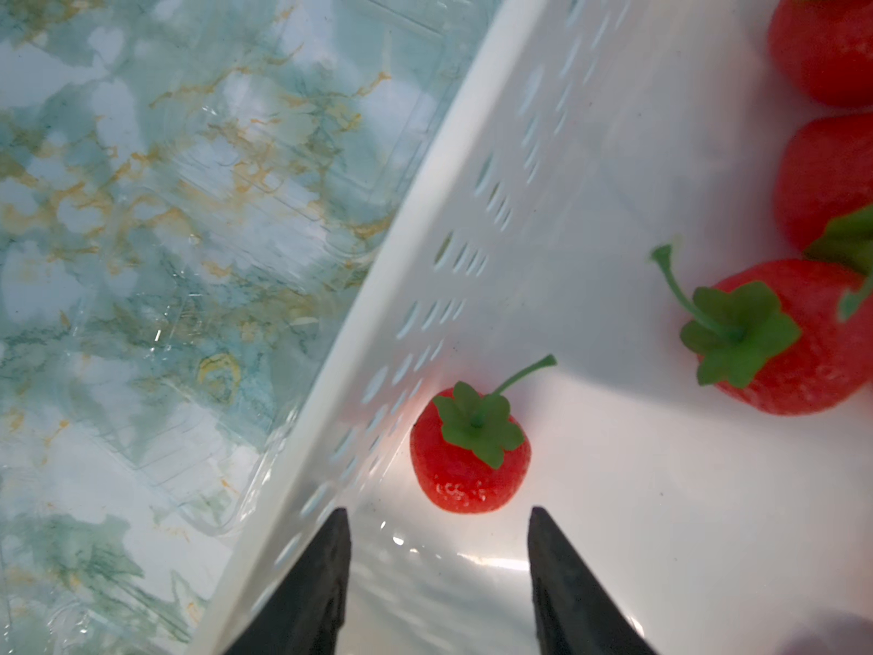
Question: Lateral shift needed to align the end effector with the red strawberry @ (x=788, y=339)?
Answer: Right: 8.6 cm

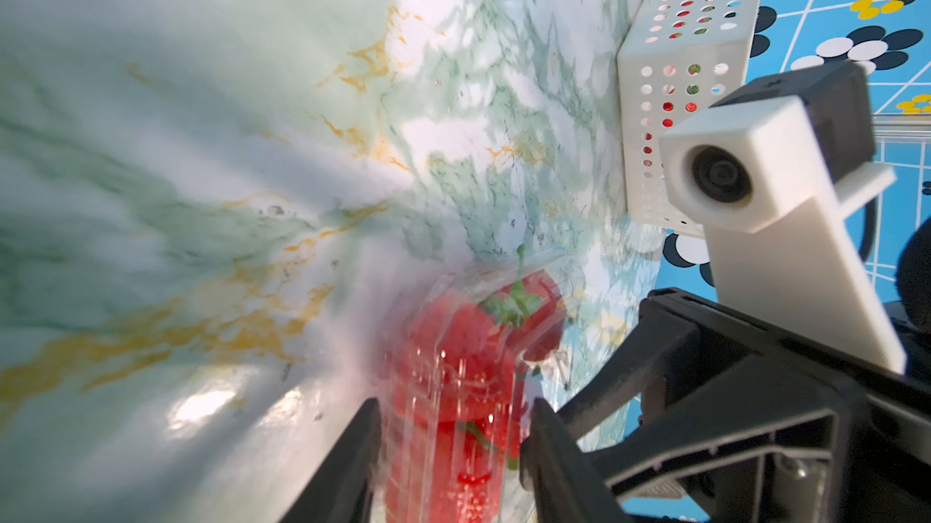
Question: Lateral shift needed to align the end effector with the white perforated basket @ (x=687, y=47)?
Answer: Right: 16.2 cm

